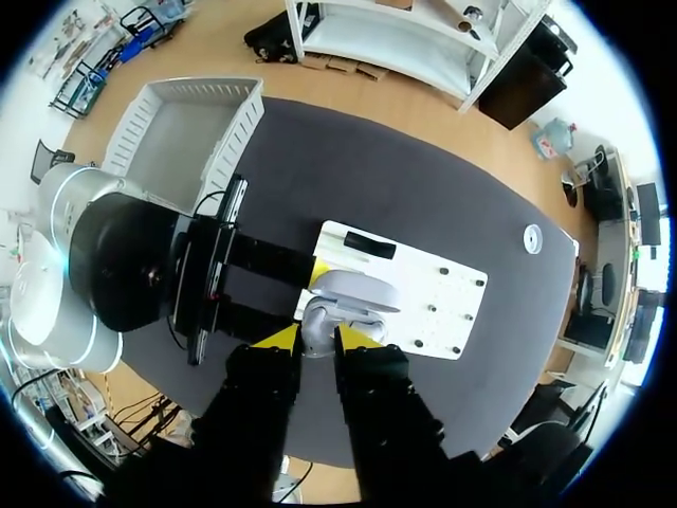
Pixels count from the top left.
Between the surface at <366, 295> and the surface at <252, 331>, which is nearer the lens? Answer in a sentence.
Out of the surface at <252, 331> and the surface at <366, 295>, closest to the camera is the surface at <366, 295>.

Looking at this photo, what's the depth of the surface at <170, 139>, in cm? Answer in a sentence.
The camera sees the surface at <170, 139> at a depth of 34.8 cm.

How much more distant from the viewpoint is the surface at <463, 300> than the surface at <205, 232>, in cm? Answer in a sentence.
Compared with the surface at <205, 232>, the surface at <463, 300> is farther from the lens by 19.3 cm.

The surface at <486, 402> is how far from the camera, in cm? Answer in a sentence.
The z-distance from the camera to the surface at <486, 402> is 30.3 cm.

So how far is the surface at <205, 232> from the surface at <366, 295>, in cm? Answer in a sentence.
In the real scene, the surface at <205, 232> and the surface at <366, 295> are separated by 9.6 cm, point to point.

